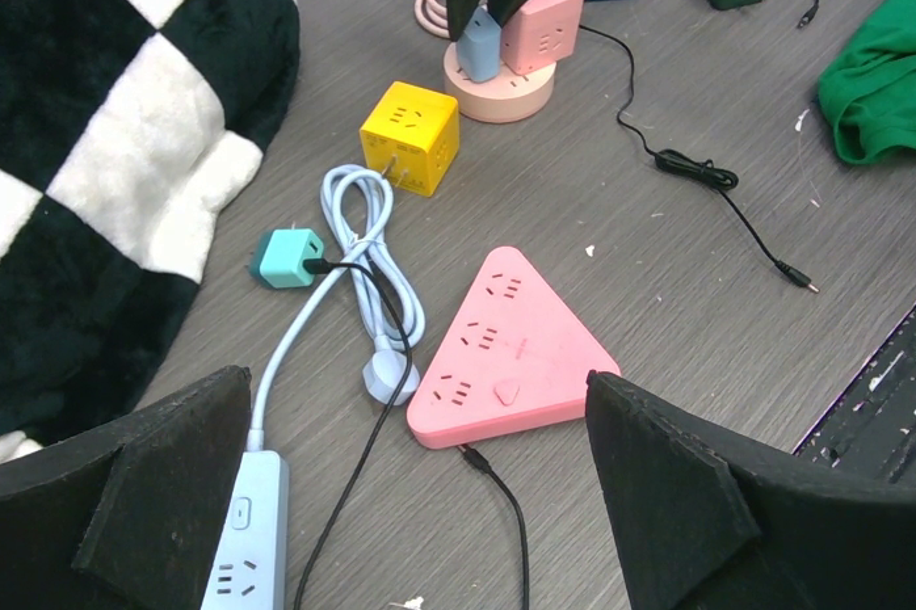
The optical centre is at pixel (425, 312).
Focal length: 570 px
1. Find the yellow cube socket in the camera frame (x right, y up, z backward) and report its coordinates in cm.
-1.3, 13.8, -43.1
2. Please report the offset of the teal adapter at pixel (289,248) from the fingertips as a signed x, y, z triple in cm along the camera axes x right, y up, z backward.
-9.9, 6.5, -27.2
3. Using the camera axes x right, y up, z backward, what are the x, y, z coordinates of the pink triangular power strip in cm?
4.7, -4.6, -35.4
